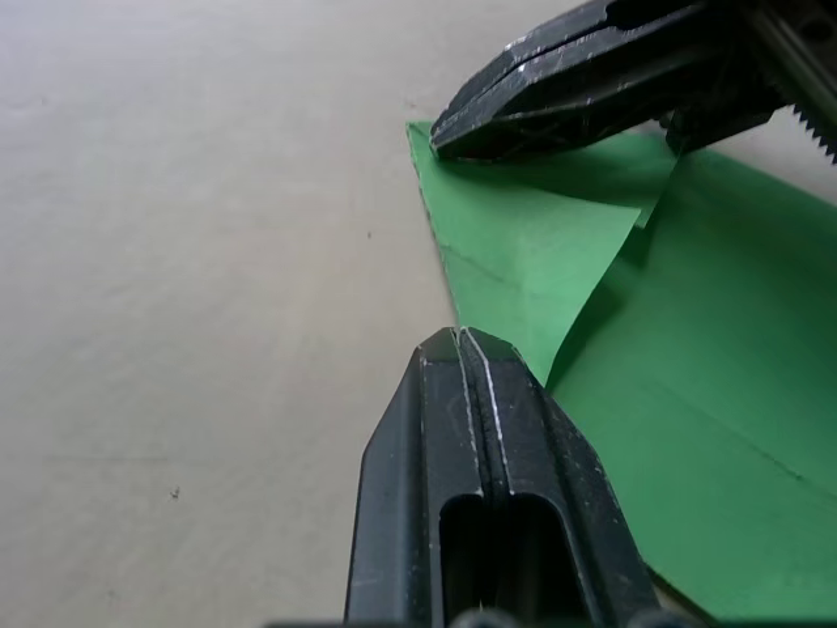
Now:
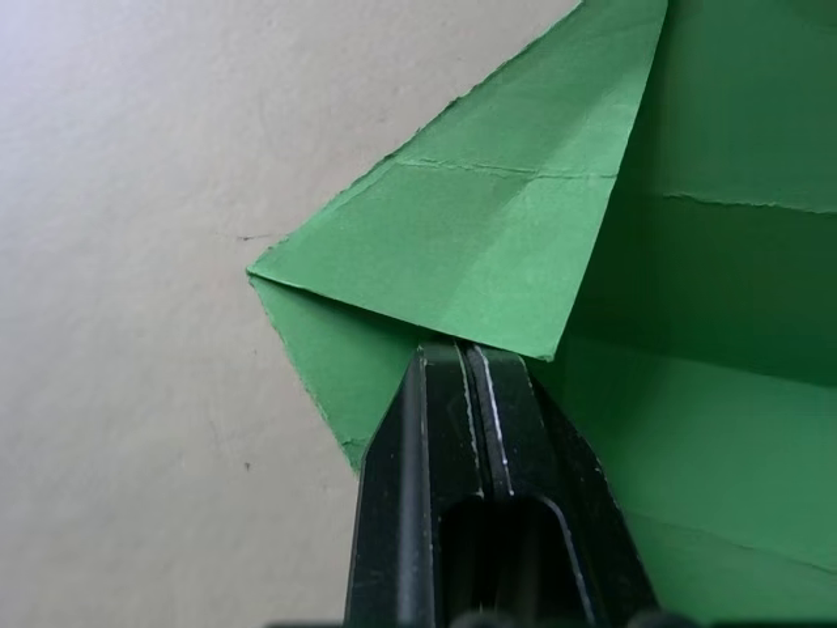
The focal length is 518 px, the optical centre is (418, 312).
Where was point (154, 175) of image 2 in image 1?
[366, 38]
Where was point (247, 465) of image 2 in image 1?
[376, 232]
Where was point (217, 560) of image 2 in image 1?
[336, 275]
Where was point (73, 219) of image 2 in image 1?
[298, 38]
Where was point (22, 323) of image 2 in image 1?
[242, 83]
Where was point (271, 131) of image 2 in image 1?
[460, 48]
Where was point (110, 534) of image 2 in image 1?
[266, 228]
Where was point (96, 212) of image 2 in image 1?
[316, 41]
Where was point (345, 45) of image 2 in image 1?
[533, 20]
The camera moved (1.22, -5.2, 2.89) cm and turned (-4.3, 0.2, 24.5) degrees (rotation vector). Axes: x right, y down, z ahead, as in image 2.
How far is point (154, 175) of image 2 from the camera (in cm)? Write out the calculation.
Match in image 1: (366, 38)
Lens distortion: small
Corrected for the turn = (366, 38) rotated by (4.3, -0.2, -24.5) degrees = (240, 37)
Disparity in y = 37 - 175 = -138 px
Pixels from centre = 37 - 312 = -275 px
Depth = (focal length * move down - pixels from centre * move ahead) / disparity = (518 * (-5.2) - (-275) * 2.89) / (-138) = (-2693.6 - (-794.75)) / (-138) = -1898.85 / (-138) = 13.8 cm
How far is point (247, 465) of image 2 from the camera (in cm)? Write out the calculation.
Match in image 1: (376, 232)
Lens distortion: small
Corrected for the turn = (376, 232) rotated by (4.3, -0.2, -24.5) degrees = (336, 218)
Disparity in y = 218 - 465 = -247 px
Pixels from centre = 218 - 312 = -94 px
Depth = (focal length * move down - pixels from centre * move ahead) / disparity = (518 * (-5.2) - (-94) * 2.89) / (-247) = (-2693.6 - (-271.66)) / (-247) = -2421.94 / (-247) = 9.8 cm
